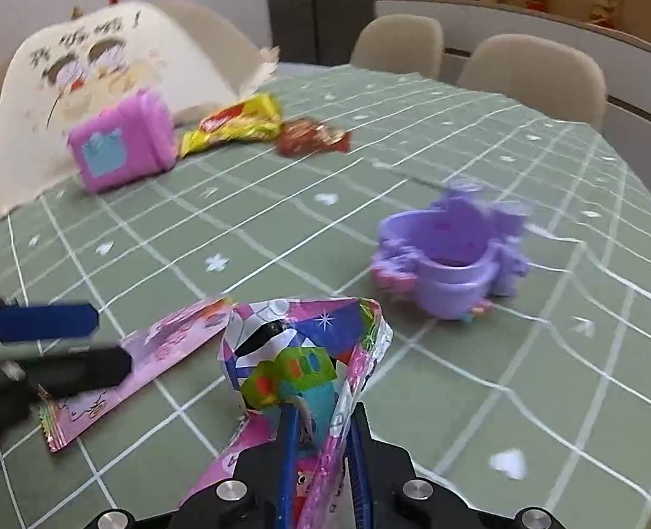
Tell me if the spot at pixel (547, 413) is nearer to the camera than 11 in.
Yes
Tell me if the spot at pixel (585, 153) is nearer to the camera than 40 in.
Yes
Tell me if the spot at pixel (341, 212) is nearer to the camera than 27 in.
Yes
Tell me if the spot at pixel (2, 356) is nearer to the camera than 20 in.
Yes
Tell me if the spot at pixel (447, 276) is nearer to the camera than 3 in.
No
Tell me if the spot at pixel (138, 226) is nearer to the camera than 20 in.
Yes
